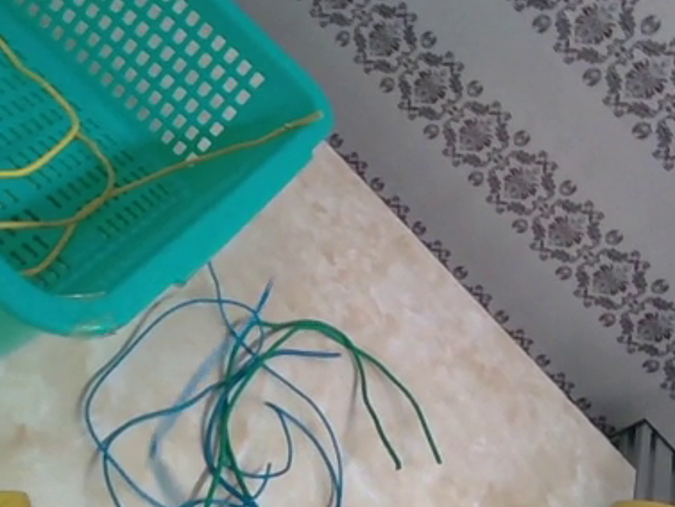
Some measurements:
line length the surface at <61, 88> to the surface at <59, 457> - 24 centimetres
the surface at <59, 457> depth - 31 centimetres
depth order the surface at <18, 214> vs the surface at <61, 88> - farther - the surface at <61, 88>
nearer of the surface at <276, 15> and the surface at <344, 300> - the surface at <344, 300>
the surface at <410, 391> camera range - 49 centimetres
